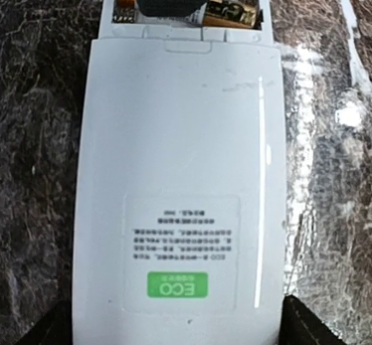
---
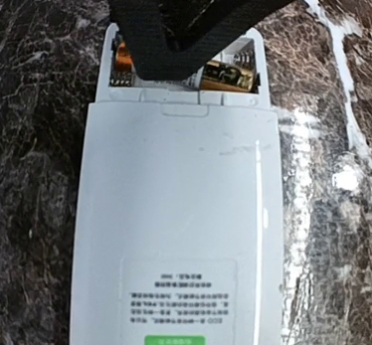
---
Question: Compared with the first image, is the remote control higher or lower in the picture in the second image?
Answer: lower

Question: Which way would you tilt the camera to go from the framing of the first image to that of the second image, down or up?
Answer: up

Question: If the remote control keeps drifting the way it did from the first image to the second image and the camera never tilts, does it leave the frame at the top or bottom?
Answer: bottom

